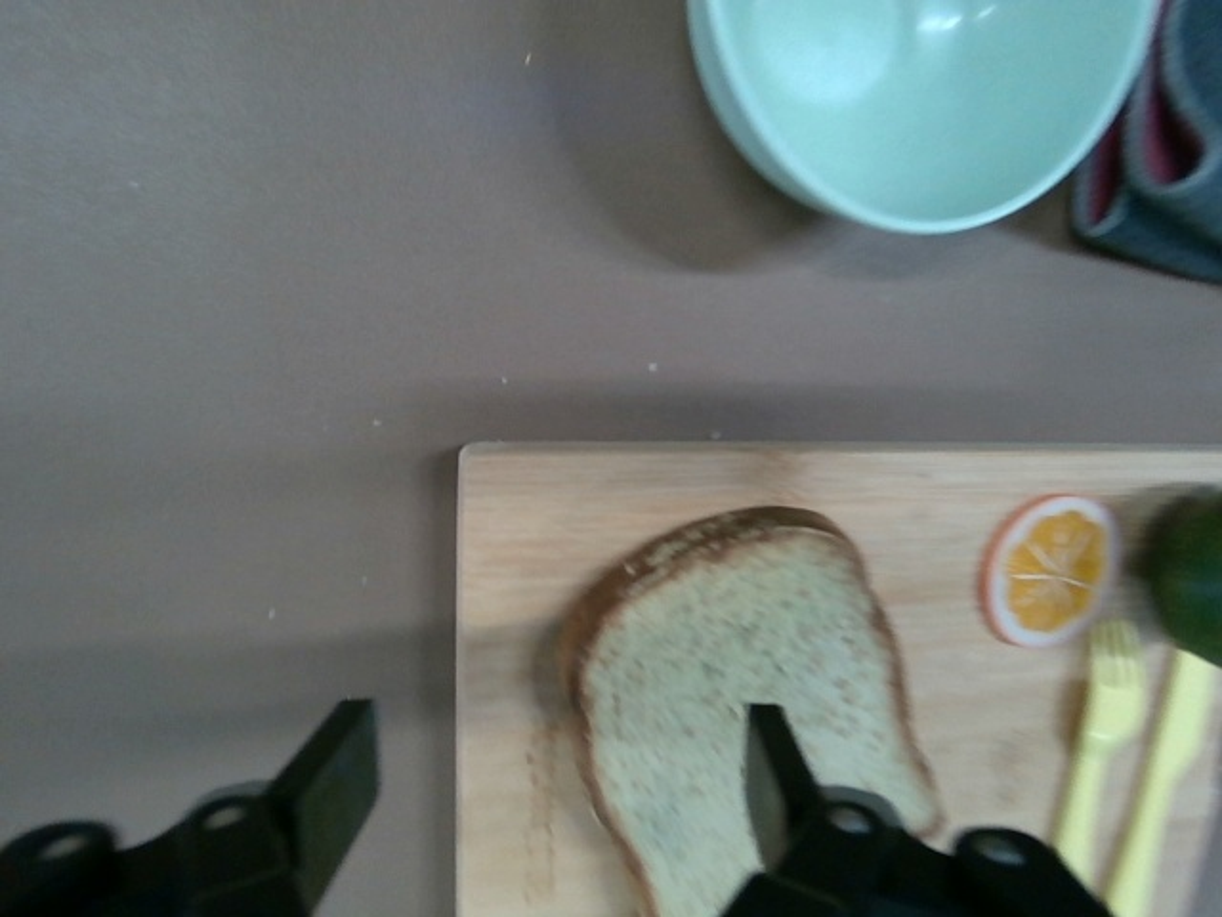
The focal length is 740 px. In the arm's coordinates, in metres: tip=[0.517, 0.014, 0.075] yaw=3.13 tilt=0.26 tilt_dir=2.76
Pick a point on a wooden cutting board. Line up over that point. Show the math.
Wooden cutting board: at (516, 629)
Spot straight below the gripper: (526, 614)
Offset right in the image ≈ -0.004 m
Offset up in the image ≈ -0.005 m
Image right, in the arm's axes = (cos(yaw), sin(yaw)) = (cos(3.13), sin(3.13)) = (-1.000, 0.012)
Image up, in the arm's axes = (-sin(yaw), cos(yaw)) = (-0.012, -1.000)
Move = offset right × image right + offset up × image up = -0.004 × (-1.000, 0.012) + (-0.005) × (-0.012, -1.000) = (0.004, 0.005) m
New position = tip + move = (0.517, 0.014) + (0.004, 0.005) = (0.521, 0.019) m
Distance to move = √(0.004² + 0.005²) = 0.006 m
Lined up before the move (within 0.02 m)? 0.006 < 0.02, so yes
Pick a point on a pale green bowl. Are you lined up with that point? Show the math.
Pale green bowl: at (915, 96)
Spot straight below the gripper: (526, 614)
Offset right in the image ≈ 0.120 m
Offset up in the image ≈ 0.152 m
Image right, in the arm's axes = (cos(yaw), sin(yaw)) = (cos(3.13), sin(3.13)) = (-1.000, 0.012)
Image up, in the arm's axes = (-sin(yaw), cos(yaw)) = (-0.012, -1.000)
Move = offset right × image right + offset up × image up = 0.120 × (-1.000, 0.012) + 0.152 × (-0.012, -1.000) = (-0.122, -0.151) m
New position = tip + move = (0.517, 0.014) + (-0.122, -0.151) = (0.395, -0.137) m
Distance to move = √((-0.122)² + (-0.151)²) = 0.194 m
Lined up (within 0.02 m)? 0.194 ≥ 0.02, so no
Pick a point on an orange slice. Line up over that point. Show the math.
Orange slice: at (1049, 572)
Spot straight below the gripper: (526, 614)
Offset right in the image ≈ 0.189 m
Offset up in the image ≈ -0.005 m (measured parallel to the ground, though from here the point appears above the landing spot)
Image right, in the arm's axes = (cos(yaw), sin(yaw)) = (cos(3.13), sin(3.13)) = (-1.000, 0.012)
Image up, in the arm's axes = (-sin(yaw), cos(yaw)) = (-0.012, -1.000)
Move = offset right × image right + offset up × image up = 0.189 × (-1.000, 0.012) + (-0.005) × (-0.012, -1.000) = (-0.189, 0.007) m
New position = tip + move = (0.517, 0.014) + (-0.189, 0.007) = (0.328, 0.021) m
Distance to move = √((-0.189)² + 0.007²) = 0.189 m
Lined up before the move (within 0.02 m)? 0.189 ≥ 0.02, so no
